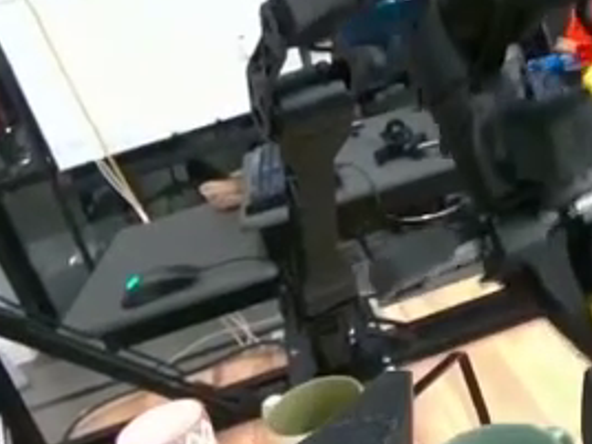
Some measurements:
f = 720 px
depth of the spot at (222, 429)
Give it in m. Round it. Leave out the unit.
0.83
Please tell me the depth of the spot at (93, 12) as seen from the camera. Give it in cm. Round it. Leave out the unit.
294
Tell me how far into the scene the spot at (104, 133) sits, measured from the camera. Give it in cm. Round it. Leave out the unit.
306
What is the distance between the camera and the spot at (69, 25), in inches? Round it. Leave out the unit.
116
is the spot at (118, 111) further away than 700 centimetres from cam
No.
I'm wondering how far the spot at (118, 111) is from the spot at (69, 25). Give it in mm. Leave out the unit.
350
